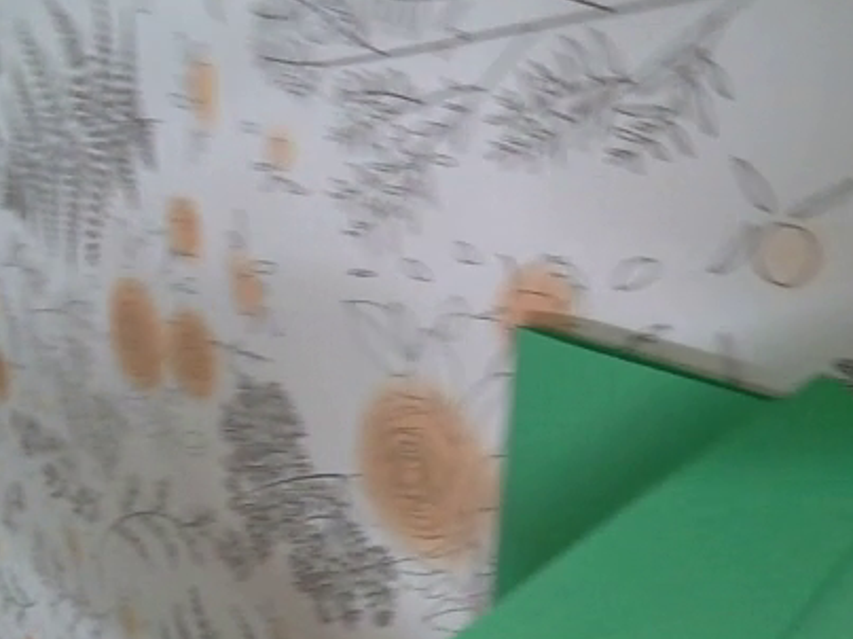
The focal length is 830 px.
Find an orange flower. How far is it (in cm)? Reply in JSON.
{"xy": [422, 458], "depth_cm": 19.0}
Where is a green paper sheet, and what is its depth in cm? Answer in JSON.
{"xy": [845, 591], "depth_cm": 12.1}
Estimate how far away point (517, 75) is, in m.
0.151
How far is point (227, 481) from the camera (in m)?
0.261
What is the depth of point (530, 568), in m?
0.170
